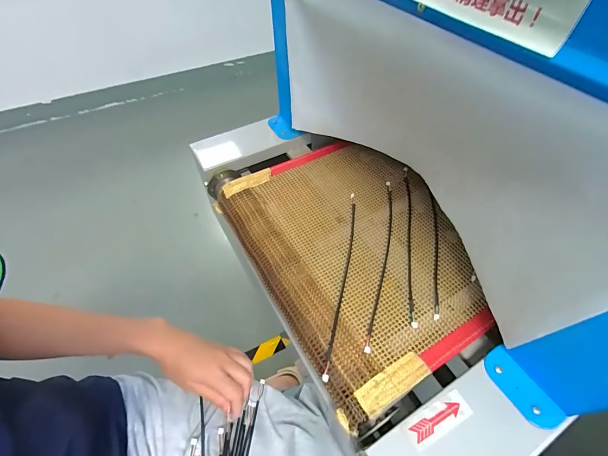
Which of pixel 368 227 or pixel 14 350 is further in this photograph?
pixel 368 227

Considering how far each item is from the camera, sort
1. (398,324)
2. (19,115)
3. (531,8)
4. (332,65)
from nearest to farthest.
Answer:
(531,8) → (398,324) → (332,65) → (19,115)

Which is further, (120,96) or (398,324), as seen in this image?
(120,96)

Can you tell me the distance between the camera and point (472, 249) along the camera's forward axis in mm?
383

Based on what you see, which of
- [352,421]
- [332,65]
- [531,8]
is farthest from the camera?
[332,65]

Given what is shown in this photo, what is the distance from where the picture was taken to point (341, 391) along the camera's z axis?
13.46 inches

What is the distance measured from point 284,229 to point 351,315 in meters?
0.161

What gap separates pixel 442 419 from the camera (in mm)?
307

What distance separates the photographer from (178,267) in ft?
8.462

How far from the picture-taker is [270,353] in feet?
3.199

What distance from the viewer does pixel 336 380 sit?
1.136ft

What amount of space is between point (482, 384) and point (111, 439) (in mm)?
399

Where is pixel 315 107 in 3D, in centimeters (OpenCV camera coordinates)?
(1.8, -19.4, 50.4)

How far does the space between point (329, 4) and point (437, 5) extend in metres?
0.163

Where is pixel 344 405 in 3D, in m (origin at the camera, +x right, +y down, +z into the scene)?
(0.044, 0.193, 0.340)

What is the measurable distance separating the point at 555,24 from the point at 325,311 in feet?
1.073

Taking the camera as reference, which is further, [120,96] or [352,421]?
[120,96]

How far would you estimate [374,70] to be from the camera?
1.184 feet

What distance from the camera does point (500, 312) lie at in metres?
0.336

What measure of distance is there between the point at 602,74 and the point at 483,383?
0.292m

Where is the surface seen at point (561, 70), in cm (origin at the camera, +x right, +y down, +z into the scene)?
(15.5, -9.5, 18.9)

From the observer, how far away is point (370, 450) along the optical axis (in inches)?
11.58

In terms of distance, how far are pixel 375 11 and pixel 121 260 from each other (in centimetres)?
268.8
